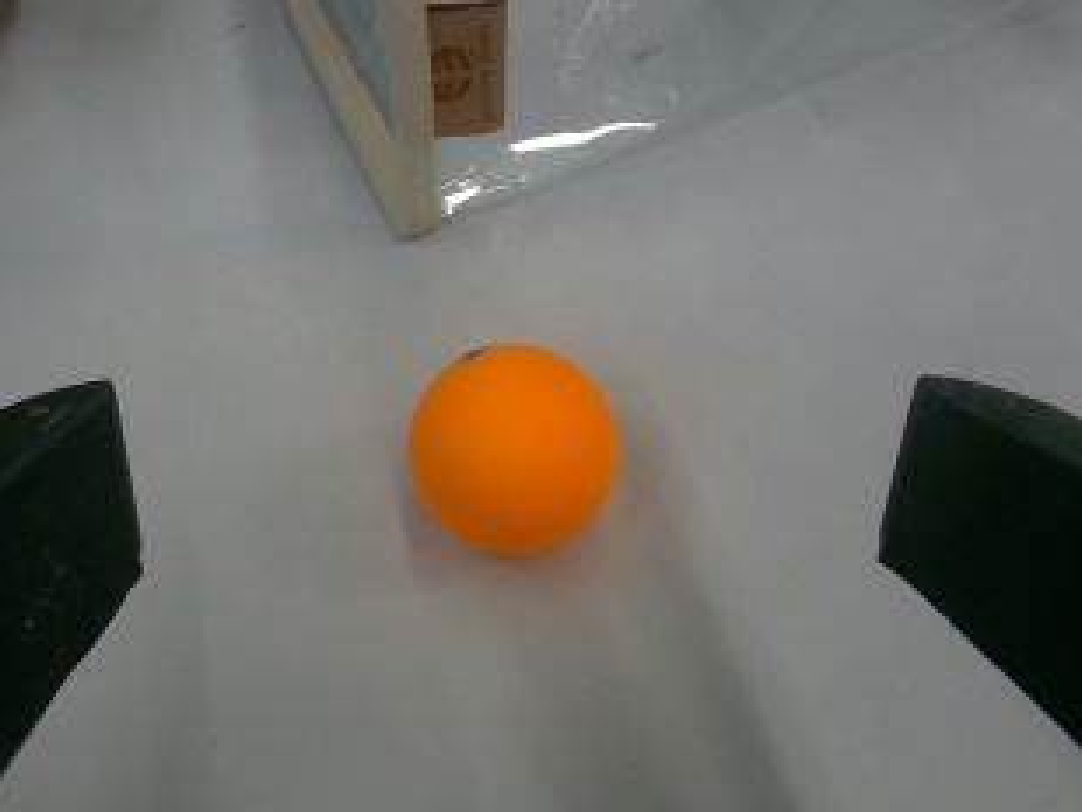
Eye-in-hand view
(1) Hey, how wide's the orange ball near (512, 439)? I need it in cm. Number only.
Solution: 3.7
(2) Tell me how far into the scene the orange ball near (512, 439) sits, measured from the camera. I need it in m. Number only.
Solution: 0.133
